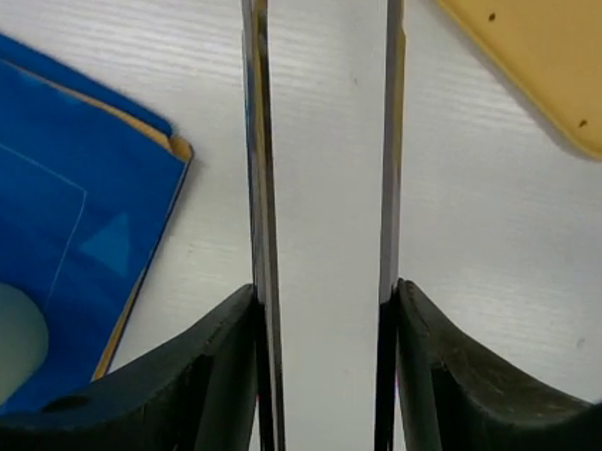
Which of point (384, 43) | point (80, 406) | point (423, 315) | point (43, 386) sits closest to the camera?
point (80, 406)

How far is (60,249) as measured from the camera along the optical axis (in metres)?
0.31

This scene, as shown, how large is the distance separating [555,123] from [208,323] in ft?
0.71

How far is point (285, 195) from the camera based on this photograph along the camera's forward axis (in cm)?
29.0

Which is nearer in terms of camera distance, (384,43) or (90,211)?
(384,43)

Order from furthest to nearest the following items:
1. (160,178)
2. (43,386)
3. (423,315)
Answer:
(43,386), (160,178), (423,315)

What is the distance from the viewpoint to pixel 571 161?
0.26 metres

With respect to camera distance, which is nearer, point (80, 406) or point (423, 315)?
point (80, 406)

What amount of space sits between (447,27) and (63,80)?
7.62 inches

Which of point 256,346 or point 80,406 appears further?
point 256,346

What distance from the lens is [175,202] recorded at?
29.9 centimetres

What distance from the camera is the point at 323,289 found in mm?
297

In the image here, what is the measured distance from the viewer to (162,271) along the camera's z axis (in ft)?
1.01

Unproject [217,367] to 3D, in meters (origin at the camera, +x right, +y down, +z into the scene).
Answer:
(-0.013, 0.023, 0.092)

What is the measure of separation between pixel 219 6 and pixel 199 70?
3.2 cm

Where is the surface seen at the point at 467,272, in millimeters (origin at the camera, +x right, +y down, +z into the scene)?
(86, 24, 283)

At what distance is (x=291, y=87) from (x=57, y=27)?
4.80 inches

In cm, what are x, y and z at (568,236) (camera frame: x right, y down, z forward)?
(13.4, 0.6, 27.1)

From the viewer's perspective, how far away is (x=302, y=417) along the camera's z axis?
1.032ft

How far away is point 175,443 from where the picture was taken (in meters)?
0.07

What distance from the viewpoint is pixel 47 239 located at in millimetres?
313

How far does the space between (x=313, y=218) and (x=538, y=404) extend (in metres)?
0.23

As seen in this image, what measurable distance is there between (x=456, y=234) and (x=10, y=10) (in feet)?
0.82
